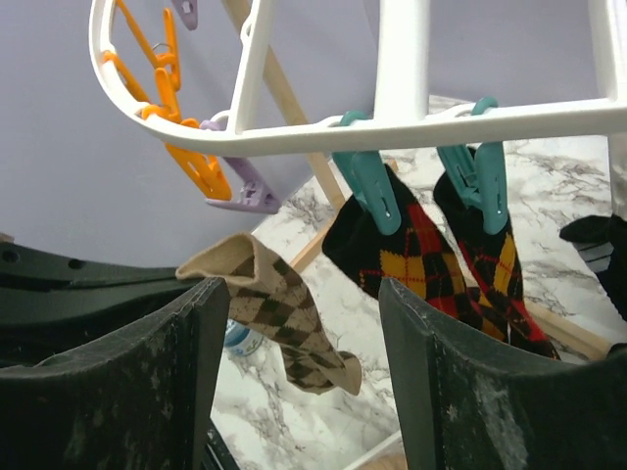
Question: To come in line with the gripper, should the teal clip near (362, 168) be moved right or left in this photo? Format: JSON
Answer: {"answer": "left"}

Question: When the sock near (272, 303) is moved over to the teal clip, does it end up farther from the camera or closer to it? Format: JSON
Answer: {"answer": "closer"}

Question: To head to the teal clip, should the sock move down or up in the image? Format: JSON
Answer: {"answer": "up"}

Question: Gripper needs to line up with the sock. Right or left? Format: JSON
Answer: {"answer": "left"}

